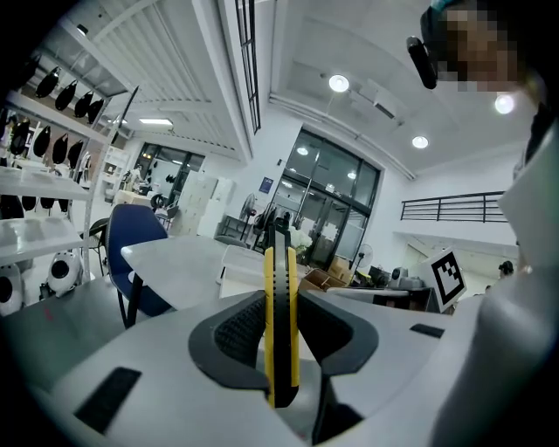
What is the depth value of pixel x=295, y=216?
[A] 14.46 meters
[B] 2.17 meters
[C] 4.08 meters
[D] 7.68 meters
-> [C]
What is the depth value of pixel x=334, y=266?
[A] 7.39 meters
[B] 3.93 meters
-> [B]
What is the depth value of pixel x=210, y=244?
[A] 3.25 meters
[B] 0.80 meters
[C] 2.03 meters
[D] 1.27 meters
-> [B]
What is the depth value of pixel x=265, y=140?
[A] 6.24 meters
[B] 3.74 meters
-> [B]
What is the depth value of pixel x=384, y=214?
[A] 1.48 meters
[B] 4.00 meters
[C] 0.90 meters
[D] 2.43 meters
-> [B]
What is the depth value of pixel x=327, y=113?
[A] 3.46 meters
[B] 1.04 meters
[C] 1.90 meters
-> [A]
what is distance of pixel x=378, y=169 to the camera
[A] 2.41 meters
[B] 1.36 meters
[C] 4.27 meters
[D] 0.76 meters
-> [C]
